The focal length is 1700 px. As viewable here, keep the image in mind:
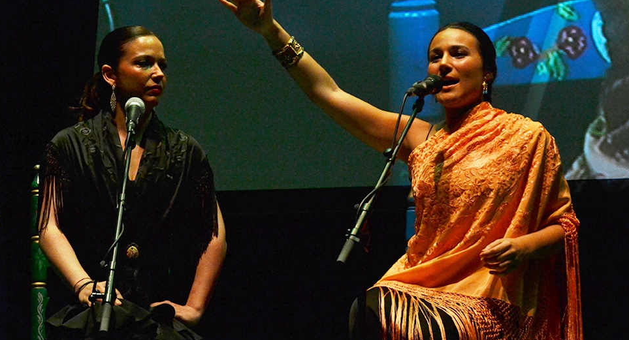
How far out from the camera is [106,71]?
17.7 ft

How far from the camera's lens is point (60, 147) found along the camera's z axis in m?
5.17

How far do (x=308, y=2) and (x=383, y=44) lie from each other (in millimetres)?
404

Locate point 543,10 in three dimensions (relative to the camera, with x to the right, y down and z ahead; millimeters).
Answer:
(939, -656, 6961)

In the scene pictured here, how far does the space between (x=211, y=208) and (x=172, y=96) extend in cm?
239

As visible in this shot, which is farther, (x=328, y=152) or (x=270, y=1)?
(x=328, y=152)

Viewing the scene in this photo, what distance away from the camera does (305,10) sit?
24.5ft

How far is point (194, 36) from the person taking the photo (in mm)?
7682

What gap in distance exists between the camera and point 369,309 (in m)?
4.53

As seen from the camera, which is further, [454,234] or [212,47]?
[212,47]

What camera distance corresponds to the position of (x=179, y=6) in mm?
7724

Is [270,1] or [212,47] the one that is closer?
[270,1]

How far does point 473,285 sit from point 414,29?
9.33ft

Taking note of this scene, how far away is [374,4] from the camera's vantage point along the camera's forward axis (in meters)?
7.37

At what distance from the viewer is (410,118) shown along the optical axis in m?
4.53

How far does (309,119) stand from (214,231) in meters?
2.28

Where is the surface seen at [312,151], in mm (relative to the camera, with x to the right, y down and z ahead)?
(-9, -83, 7445)

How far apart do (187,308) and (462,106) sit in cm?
103

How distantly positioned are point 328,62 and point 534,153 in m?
2.69

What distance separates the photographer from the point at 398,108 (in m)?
7.23

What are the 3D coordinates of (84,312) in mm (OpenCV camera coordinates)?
(-621, 385, 4596)
